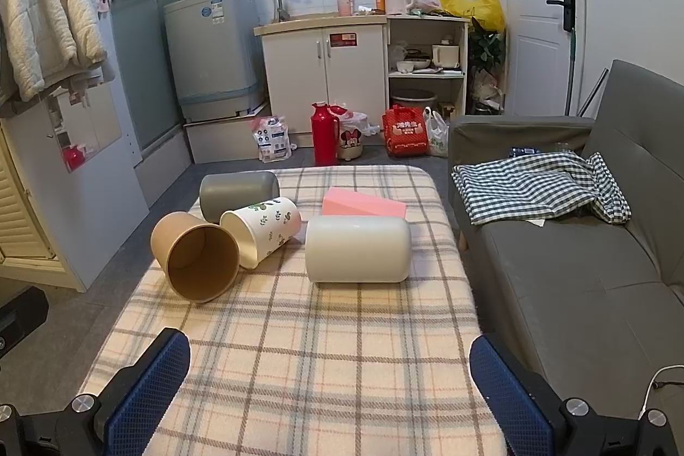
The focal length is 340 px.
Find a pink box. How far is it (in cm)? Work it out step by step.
Location: (342, 202)
Opposite edges: (323, 200), (404, 203)
Apparent size = √((404 - 323)² + (203 - 200)²) = 81 px
True size ≈ 9.6 cm
Distance = focal length × true size / apparent size = 340 × 9.6 / 81 = 40.3 cm
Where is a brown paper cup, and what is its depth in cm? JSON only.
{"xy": [199, 256], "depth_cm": 40.0}
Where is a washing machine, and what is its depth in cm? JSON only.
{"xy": [217, 64], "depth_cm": 170.0}
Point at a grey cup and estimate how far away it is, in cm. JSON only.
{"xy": [223, 192], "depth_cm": 44.3}
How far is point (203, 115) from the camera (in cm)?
191.2
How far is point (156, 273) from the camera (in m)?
0.398
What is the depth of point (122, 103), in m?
1.355
